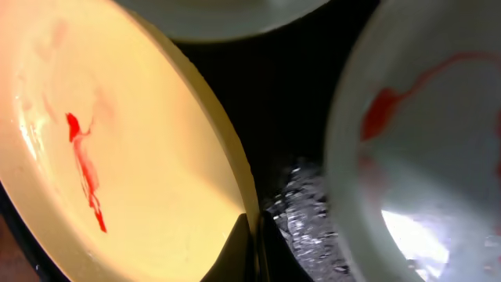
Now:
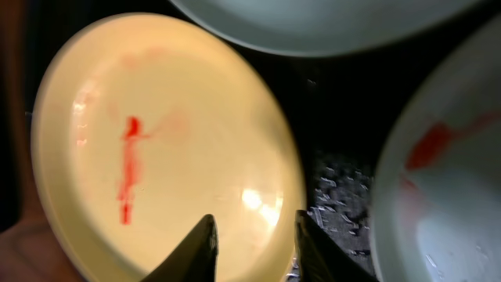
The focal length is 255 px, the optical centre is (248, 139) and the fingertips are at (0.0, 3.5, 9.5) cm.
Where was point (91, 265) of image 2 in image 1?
out of view
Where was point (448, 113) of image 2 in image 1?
[391, 77]
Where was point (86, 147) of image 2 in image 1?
[45, 156]
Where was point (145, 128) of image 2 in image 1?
[82, 125]
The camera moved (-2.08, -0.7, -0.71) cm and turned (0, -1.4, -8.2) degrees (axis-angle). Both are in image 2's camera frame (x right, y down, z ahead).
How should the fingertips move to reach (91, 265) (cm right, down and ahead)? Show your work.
Match in image 1: out of view, so can't triangulate
Depth ≈ 18.1 cm
Right of the camera = (x - centre x) × depth / focal length = (91 - 248) × 18.1 / 255 = -11.1 cm
Down from the camera = (y - centre y) × depth / focal length = (265 - 139) × 18.1 / 255 = 8.9 cm
From the fingertips = (right, down, depth) - fingertips = (-11.1, 8.9, 18.1) - (0.0, 3.5, 9.5) = (-11.1, 5.4, 8.6) cm
Is that point where the fingertips would close? no
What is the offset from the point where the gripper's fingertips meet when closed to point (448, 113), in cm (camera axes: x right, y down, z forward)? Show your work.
Match in image 1: (391, 77)
Lens distortion: small
With the camera's turn undone = (391, 77) rotated by (0, 1.4, 8.2) degrees = (407, 98)
Disparity in x = 407 - 448 = -41 px
Pixels from centre = 407 - 248 = 159 px
Depth = (focal length × move right - pixels from centre × move ahead) / disparity = (255 × (-2.08) - 159 × (-0.71)) / (-41) = (-530.4 - (-112.89)) / (-41) = -417.51 / (-41) = 10.2 cm
Right of the camera = (x - centre x) × depth / focal length = (448 - 248) × 10.2 / 255 = 8.0 cm
Down from the camera = (y - centre y) × depth / focal length = (113 - 139) × 10.2 / 255 = -1.0 cm
From the fingertips = (right, down, depth) - fingertips = (8.0, -1.0, 10.2) - (0.0, 3.5, 9.5) = (8.0, -4.5, 0.7) cm
Is that point where the fingertips would close? no
